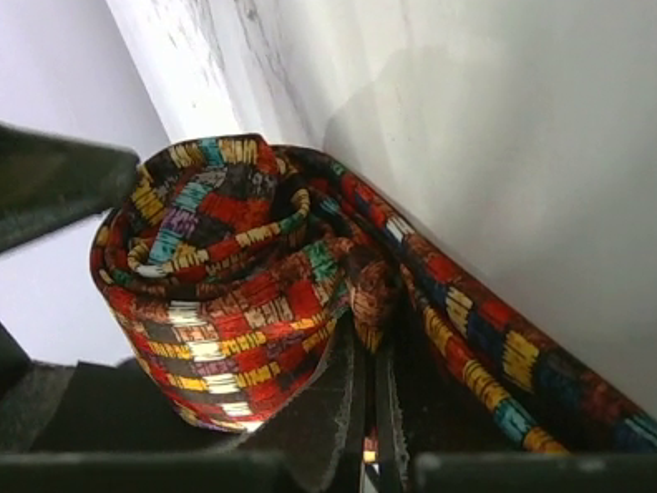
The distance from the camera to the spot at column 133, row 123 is 72.4 centimeters.
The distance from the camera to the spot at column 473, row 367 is 9.9 centimeters.
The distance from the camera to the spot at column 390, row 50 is 9.1 centimeters.
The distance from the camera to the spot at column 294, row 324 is 13.0 centimeters.
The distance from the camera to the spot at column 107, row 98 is 70.0 centimeters.
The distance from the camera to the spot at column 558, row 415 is 8.4 centimeters.
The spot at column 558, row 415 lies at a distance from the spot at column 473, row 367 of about 1.7 centimeters.
